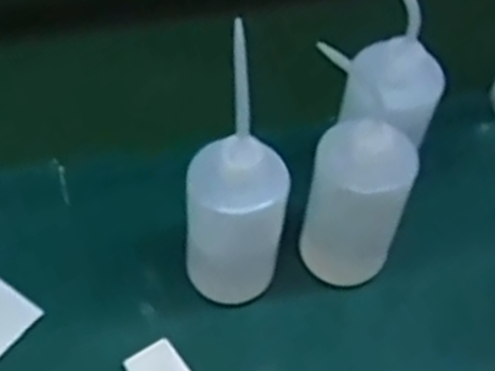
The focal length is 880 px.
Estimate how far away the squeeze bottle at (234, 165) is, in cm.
67.3
